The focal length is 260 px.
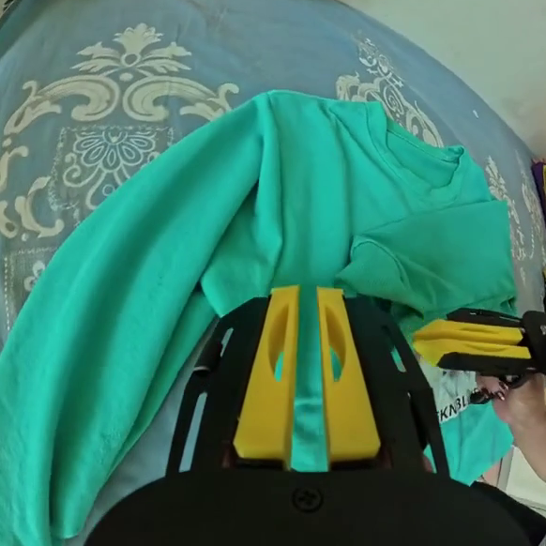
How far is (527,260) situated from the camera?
23.89 inches

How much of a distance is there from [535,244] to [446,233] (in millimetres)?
746

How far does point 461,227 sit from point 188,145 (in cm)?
46.4

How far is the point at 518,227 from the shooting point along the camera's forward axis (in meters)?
0.596

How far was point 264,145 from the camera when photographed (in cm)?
26.7

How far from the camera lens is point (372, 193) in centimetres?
33.7

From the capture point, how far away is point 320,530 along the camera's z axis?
0.035 meters

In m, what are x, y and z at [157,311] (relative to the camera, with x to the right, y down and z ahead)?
(-0.091, 0.028, 0.195)

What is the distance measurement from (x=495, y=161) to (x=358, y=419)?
92.9 cm

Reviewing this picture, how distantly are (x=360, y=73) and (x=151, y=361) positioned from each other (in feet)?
1.772

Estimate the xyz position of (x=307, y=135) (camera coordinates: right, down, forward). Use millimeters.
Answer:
(38, -168, 298)

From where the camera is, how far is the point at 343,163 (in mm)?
307

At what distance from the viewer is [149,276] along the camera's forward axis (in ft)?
0.657

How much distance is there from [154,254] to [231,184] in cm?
9.6

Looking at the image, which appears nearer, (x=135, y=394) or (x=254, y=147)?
(x=135, y=394)

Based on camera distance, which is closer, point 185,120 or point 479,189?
point 185,120

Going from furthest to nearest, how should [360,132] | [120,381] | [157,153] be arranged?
1. [360,132]
2. [157,153]
3. [120,381]

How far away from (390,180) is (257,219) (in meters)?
0.228

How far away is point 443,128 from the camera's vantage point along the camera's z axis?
0.472 m

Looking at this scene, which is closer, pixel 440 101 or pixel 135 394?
pixel 135 394

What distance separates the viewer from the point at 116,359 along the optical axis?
0.594 feet

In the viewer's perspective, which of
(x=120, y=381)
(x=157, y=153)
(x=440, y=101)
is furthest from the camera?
(x=440, y=101)

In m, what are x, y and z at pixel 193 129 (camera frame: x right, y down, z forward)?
(-0.091, -0.159, 0.266)
